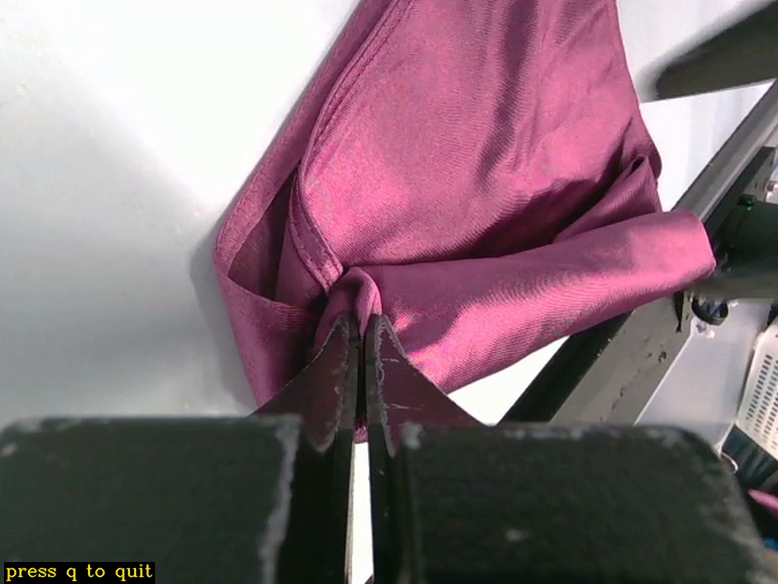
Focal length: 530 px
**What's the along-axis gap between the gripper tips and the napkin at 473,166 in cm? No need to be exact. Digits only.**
6

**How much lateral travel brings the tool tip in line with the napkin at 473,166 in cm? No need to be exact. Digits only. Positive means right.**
+4

